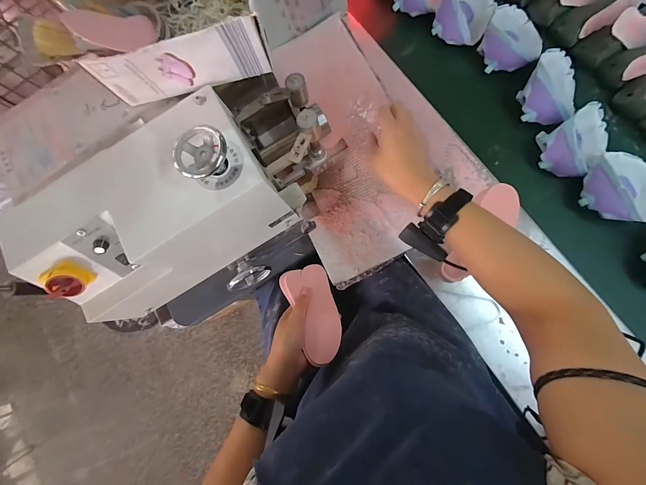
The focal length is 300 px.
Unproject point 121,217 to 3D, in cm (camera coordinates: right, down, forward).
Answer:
(-27.5, -3.4, 40.8)

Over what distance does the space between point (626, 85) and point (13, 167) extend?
114.9 centimetres

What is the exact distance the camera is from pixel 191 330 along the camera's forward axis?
1.38 m

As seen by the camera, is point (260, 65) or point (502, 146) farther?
point (502, 146)

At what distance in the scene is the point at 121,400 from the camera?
1.36 m

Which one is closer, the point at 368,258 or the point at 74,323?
the point at 368,258

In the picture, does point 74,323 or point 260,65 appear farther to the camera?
point 74,323

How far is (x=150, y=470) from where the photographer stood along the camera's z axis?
133.3cm

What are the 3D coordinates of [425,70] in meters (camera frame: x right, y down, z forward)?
(0.241, -0.407, 0.706)

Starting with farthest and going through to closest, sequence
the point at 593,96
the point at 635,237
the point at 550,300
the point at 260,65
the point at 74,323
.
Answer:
1. the point at 74,323
2. the point at 593,96
3. the point at 635,237
4. the point at 260,65
5. the point at 550,300

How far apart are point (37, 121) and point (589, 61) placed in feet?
3.49

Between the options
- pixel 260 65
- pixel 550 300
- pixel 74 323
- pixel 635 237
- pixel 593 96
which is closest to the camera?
pixel 550 300

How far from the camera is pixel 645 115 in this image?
611 millimetres

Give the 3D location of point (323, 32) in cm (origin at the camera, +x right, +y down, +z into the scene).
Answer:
(0.1, -49.1, 70.0)

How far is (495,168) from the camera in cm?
64.8

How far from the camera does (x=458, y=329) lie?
1.785 ft

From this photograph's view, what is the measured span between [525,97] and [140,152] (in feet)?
2.35

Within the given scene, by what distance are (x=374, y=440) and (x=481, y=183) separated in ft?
1.79

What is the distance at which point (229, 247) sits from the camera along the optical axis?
60.8cm

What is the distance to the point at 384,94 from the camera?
667 millimetres

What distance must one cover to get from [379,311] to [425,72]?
0.57 meters

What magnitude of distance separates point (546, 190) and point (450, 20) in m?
0.43

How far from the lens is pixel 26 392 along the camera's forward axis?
1.46m
